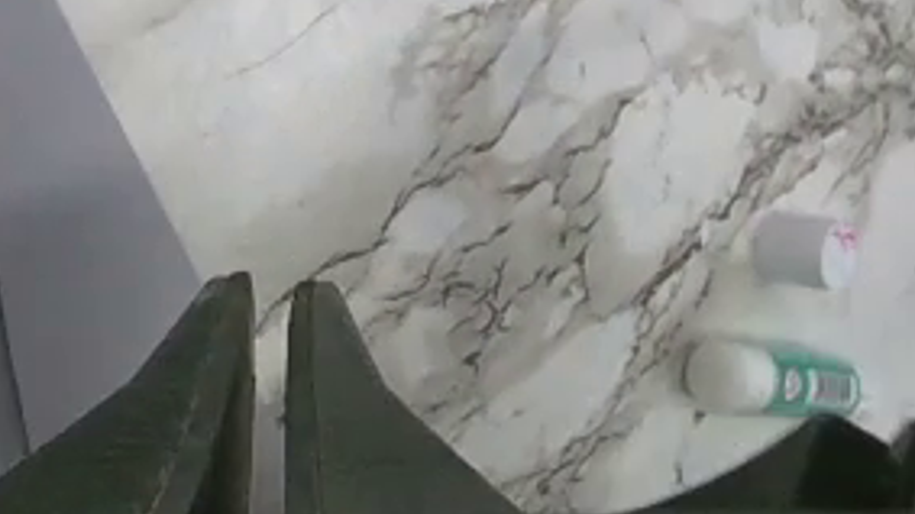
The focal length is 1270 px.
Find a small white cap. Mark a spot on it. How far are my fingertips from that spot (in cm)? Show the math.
Where the fingertips would meet: at (273, 308), depth ≈ 14.9 cm
Small white cap: at (803, 253), depth ≈ 34.8 cm
Ahead = object depth − fingertip depth = 34.8 − 14.9 = 19.9 cm
Right of the fingertips ≈ 13.7 cm
Down from the fingertips ≈ 1.0 cm
Total distance = √(ahead² + right² + down²) = √(19.9² + 13.7² + 1.0²) = 24.2 cm
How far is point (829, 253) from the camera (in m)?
0.34
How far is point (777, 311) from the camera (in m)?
0.37
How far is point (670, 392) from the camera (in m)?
0.34
